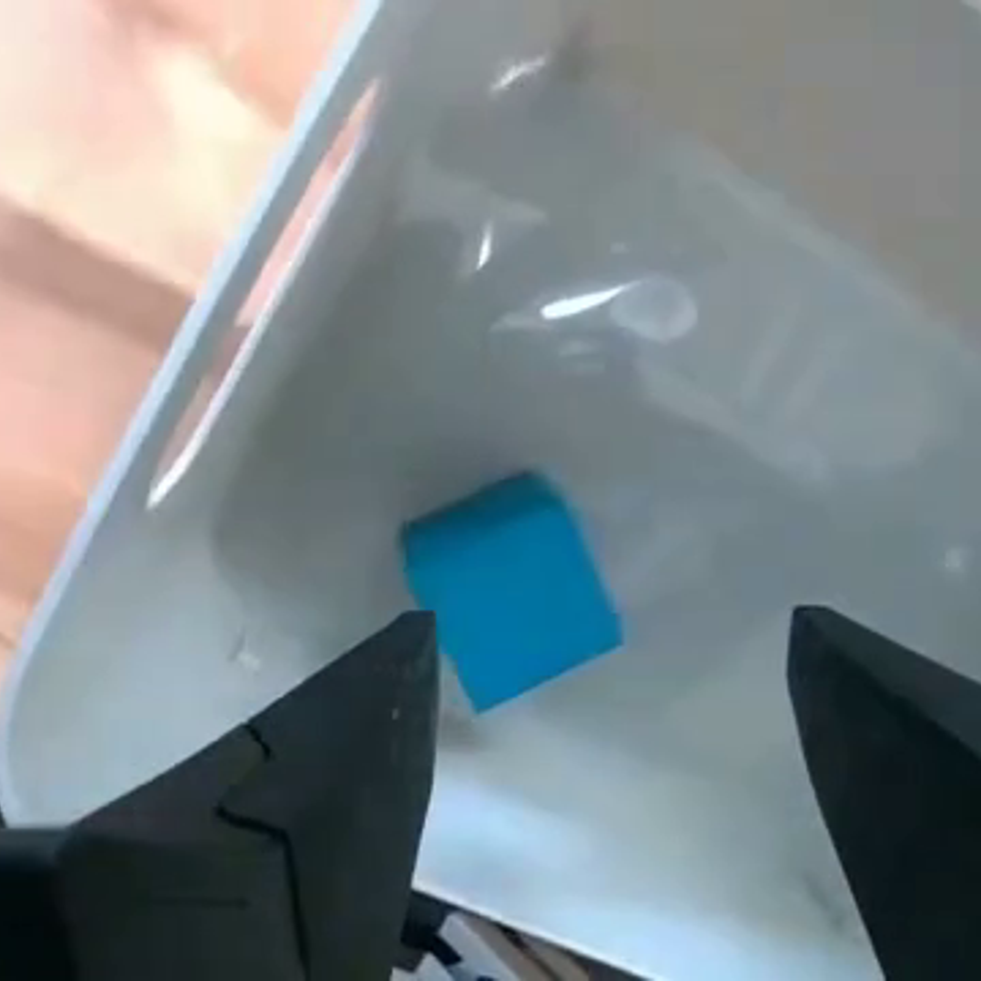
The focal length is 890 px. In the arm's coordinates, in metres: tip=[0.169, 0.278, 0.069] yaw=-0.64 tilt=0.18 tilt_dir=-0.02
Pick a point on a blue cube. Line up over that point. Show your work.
Blue cube: at (510, 592)
Where the gripper would land: (566, 541)
Offset right in the image: about -0.010 m
Offset up in the image: about -0.009 m
Image right, in the arm's axes = (cos(yaw), sin(yaw)) = (cos(-0.64), sin(-0.64)) = (0.802, -0.597)
Image up, in the arm's axes = (-sin(yaw), cos(yaw)) = (0.597, 0.802)
Move = offset right * image right + offset up * image up = -0.010 * (0.802, -0.597) + (-0.009) * (0.597, 0.802) = (-0.013, -0.001) m
Target = tip + move = (0.169, 0.278) + (-0.013, -0.001) = (0.156, 0.277) m
Distance to move = sqrt((-0.013)^2 + (-0.001)^2) = 0.013 m
Already lined up (within 0.02 m)? 0.013 < 0.02, so yes
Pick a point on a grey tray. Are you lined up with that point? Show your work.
Grey tray: at (960, 410)
Where the gripper would land: (566, 541)
Offset right in the image: about 0.094 m
Offset up in the image: about 0.015 m
Image right, in the arm's axes = (cos(yaw), sin(yaw)) = (cos(-0.64), sin(-0.64)) = (0.802, -0.597)
Image up, in the arm's axes = (-sin(yaw), cos(yaw)) = (0.597, 0.802)
Move = offset right * image right + offset up * image up = 0.094 * (0.802, -0.597) + 0.015 * (0.597, 0.802) = (0.084, -0.044) m
Target = tip + move = (0.169, 0.278) + (0.084, -0.044) = (0.253, 0.234) m
Distance to move = sqrt(0.084^2 + (-0.044)^2) = 0.095 m
Lined up (within 0.02 m)? 0.095 >= 0.02, so no
